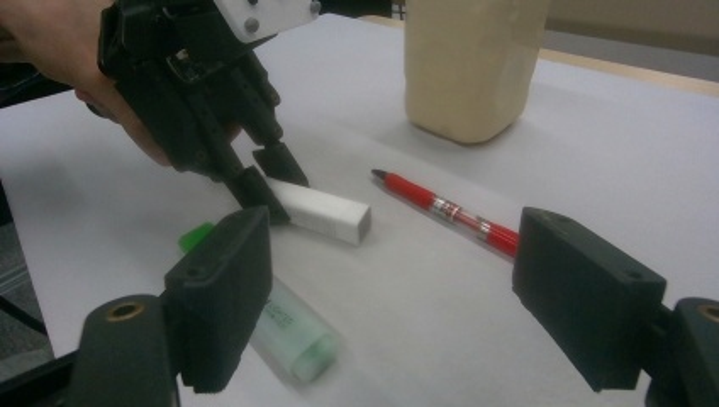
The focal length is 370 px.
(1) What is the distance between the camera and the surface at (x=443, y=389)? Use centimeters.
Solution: 15.8
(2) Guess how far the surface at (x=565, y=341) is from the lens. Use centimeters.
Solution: 8.0
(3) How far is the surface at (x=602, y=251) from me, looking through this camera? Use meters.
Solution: 0.075
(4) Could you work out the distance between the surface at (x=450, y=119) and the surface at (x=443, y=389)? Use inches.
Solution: 7.8
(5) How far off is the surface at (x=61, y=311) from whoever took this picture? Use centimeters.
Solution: 20.1
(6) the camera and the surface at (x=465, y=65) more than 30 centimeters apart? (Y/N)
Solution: N.
